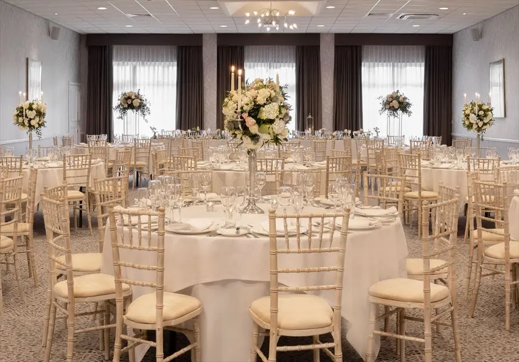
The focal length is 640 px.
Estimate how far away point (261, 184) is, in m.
4.973
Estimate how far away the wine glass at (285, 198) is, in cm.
442.6
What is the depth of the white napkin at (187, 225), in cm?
392.6
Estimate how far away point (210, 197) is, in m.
5.285
